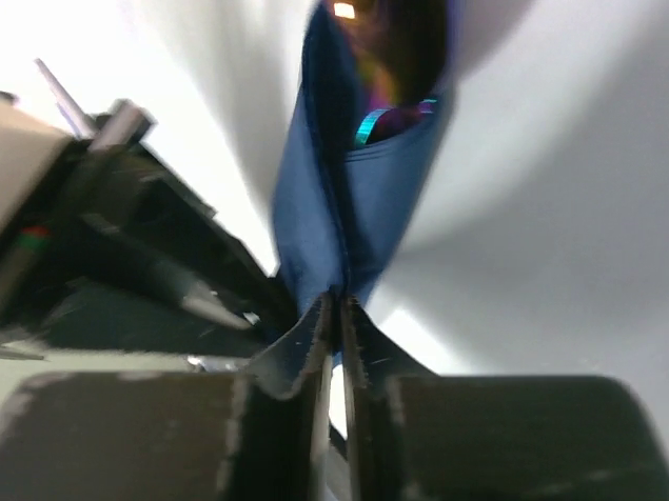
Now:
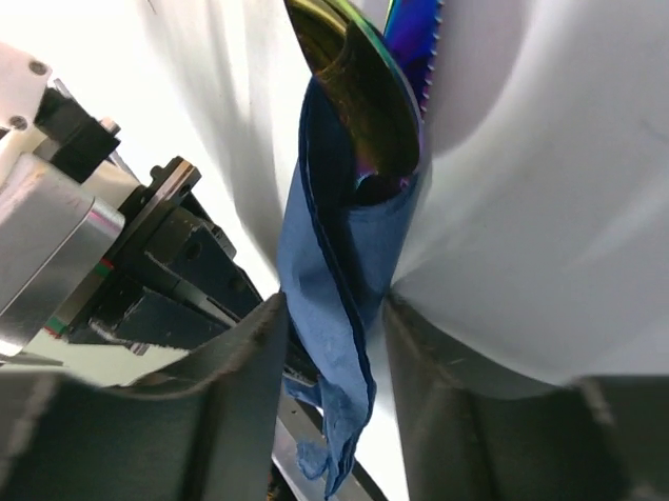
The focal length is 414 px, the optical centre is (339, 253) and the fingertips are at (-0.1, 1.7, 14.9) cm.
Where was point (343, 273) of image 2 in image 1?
[342, 222]
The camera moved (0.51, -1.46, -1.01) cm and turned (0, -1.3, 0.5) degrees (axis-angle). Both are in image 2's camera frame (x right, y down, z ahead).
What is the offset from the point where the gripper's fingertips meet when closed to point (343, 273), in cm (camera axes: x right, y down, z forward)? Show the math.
In image 1: (342, 222)
Lens distortion: small
With the camera's turn undone = (342, 222) rotated by (0, 1.3, -0.5) degrees = (351, 222)
Shift in y = 222 - 273 = -51 px
Pixels from centre = 222 - 253 = -31 px
Depth = (focal length * move down - pixels from centre * move ahead) / shift = (414 * (-1.46) - (-31) * (-1.01)) / (-51) = (-604.44 - 31.31) / (-51) = -635.75 / (-51) = 12.5 cm
Right of the camera = (x - centre x) * depth / focal length = (343 - 339) * 12.5 / 414 = 0.1 cm
Down from the camera = (y - centre y) * depth / focal length = (273 - 253) * 12.5 / 414 = 0.6 cm
From the fingertips = (right, down, depth) - fingertips = (0.1, 0.6, 12.5) - (-0.1, 1.7, 14.9) = (0.2, -1.1, -2.4) cm
Between the fingers? no
